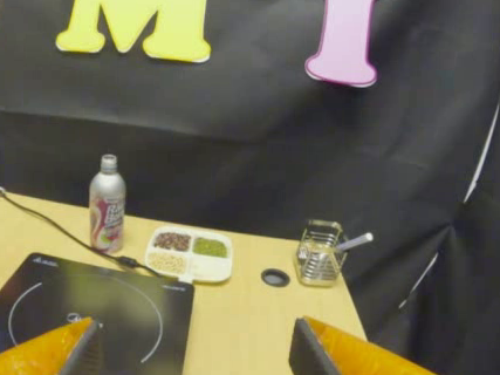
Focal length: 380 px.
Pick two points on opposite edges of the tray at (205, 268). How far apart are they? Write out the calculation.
True size ≈ 16.3 cm
Edge pixels: (147, 248), (231, 260)
Size in the image = √((231 − 147)² + (260 − 248)²) = 85 px
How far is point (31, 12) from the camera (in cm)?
75.5
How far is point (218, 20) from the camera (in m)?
0.77
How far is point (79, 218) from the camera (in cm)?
80.7
